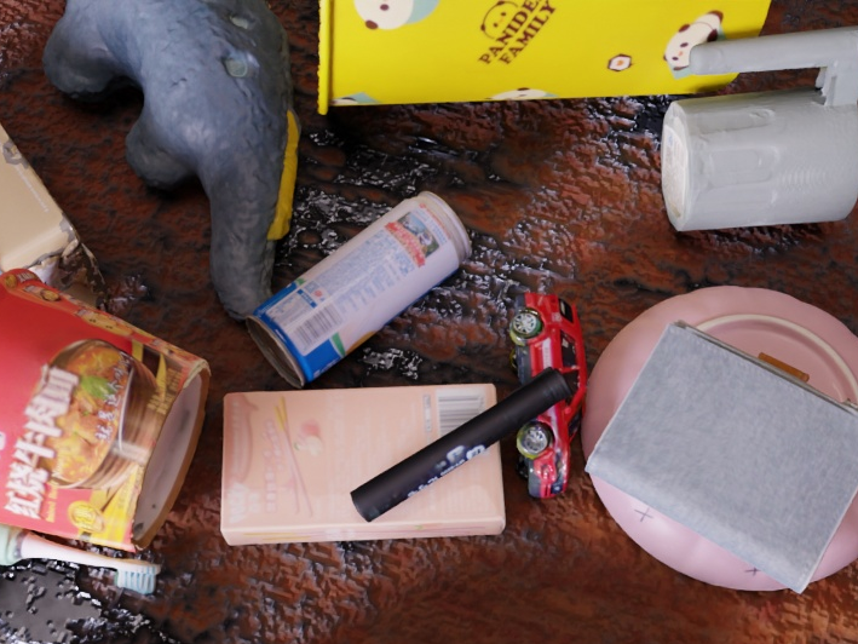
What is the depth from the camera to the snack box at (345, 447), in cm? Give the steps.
Edge pixels: (221, 470), (500, 459)
Real size across the line of sight ≈ 15.9 cm
Size in pixels = √((500 - 221)² + (470 - 459)²) = 279 px
Focal length ≈ 1110 px
Depth = focal length · real size / size in pixels = 1110 · 15.9 / 279 = 63.3 cm
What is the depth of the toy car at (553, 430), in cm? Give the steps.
Edge pixels: (539, 292), (554, 497)
Real size across the line of sight ≈ 11.8 cm
Size in pixels = √((554 - 539)² + (497 - 292)²) = 206 px
Depth = focal length · real size / size in pixels = 1110 · 11.8 / 206 = 63.6 cm
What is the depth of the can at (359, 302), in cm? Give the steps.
Edge pixels: (265, 357), (457, 216)
Real size across the line of sight ≈ 14.1 cm
Size in pixels = √((457 - 265)² + (357 - 216)²) = 238 px
Depth = focal length · real size / size in pixels = 1110 · 14.1 / 238 = 65.8 cm
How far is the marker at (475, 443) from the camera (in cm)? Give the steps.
Edge pixels: (356, 509), (566, 379)
Real size across the line of sight ≈ 13.3 cm
Size in pixels = √((566 - 356)² + (509 - 379)²) = 247 px
Depth = focal length · real size / size in pixels = 1110 · 13.3 / 247 = 59.8 cm
